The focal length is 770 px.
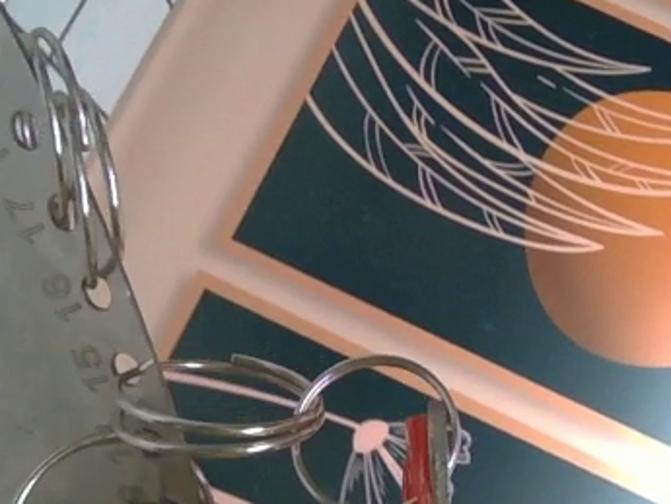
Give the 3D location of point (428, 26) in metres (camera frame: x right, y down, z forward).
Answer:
(0.078, -0.187, 0.641)

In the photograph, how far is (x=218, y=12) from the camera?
0.652 meters

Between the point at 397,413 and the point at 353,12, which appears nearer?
the point at 397,413

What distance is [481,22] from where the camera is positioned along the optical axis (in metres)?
0.639

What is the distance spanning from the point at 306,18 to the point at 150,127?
0.508 ft

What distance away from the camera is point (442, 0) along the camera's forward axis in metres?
0.644

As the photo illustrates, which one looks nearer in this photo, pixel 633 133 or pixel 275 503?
pixel 275 503

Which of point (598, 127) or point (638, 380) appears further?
point (598, 127)

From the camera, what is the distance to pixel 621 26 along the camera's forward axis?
0.630m

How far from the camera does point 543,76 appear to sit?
0.626 m

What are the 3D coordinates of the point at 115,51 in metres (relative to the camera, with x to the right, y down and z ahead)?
(-0.153, -0.140, 0.562)

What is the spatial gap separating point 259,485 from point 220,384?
8.1 centimetres

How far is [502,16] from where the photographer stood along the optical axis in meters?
0.639

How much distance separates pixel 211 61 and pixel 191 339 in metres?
0.226

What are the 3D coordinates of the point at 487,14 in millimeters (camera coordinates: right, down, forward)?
(127, -198, 640)

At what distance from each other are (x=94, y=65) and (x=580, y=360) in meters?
0.412

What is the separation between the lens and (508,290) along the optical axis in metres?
0.593

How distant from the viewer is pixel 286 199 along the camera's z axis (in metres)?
0.618

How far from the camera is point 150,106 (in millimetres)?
635

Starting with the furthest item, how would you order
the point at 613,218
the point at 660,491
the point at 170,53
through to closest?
the point at 170,53 > the point at 613,218 > the point at 660,491

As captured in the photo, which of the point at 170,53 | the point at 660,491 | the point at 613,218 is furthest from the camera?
the point at 170,53

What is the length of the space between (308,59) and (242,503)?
353 mm

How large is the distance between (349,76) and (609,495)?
0.389 m
